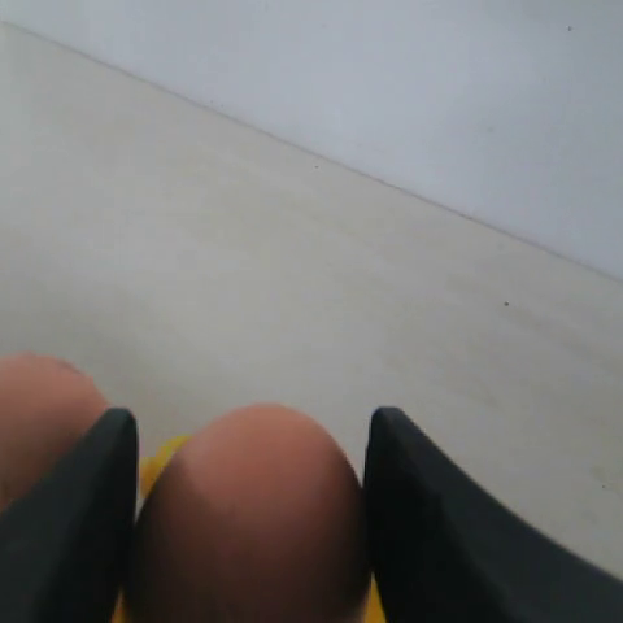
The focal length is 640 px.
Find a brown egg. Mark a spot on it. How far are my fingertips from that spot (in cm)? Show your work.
Where the fingertips would meet: at (254, 456), depth ≈ 12.0 cm
Brown egg: at (249, 528), depth ≈ 9.9 cm
Forward = object depth - fingertip depth = 9.9 - 12.0 = -2.1 cm
Right of the fingertips ≈ -0.1 cm
Down from the fingertips ≈ 0.5 cm
Distance = √(forward² + right² + down²) = √((-2.1)² + (-0.1)² + 0.5²) = 2.2 cm
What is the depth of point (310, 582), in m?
0.098
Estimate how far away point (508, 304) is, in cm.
37.1
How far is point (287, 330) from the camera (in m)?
0.339
